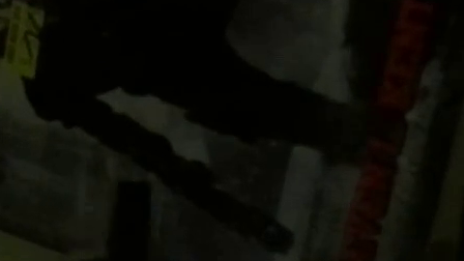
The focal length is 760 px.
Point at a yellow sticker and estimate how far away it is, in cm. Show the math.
Pixel: (27, 17)
Endpoints: (18, 73), (28, 5)
Span in the image = √((28 − 18)² + (73 − 5)²) = 69 px
Real span ≈ 1.9 cm
Depth = focal length × real span ÷ span in the image = 760 × 1.9 ÷ 69 = 20.9 cm
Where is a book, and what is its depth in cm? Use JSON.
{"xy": [170, 30], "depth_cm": 17.9}
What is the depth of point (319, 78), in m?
0.17
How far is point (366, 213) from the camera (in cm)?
17.1
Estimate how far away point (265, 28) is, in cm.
16.9
